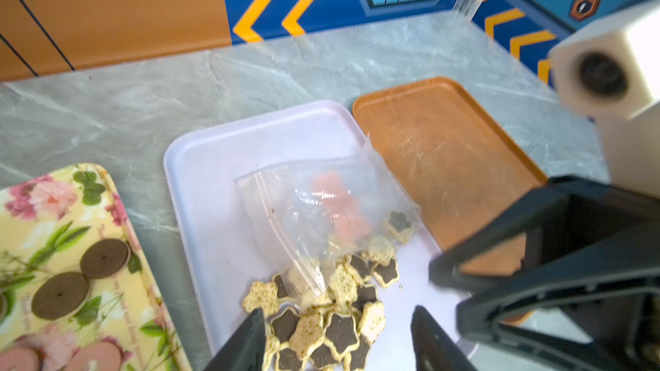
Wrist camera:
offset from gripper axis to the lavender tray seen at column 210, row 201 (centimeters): 13 to the left, 4 down
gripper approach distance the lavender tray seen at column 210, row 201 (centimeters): 15
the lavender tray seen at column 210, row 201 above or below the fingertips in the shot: above
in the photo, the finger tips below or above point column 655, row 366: above
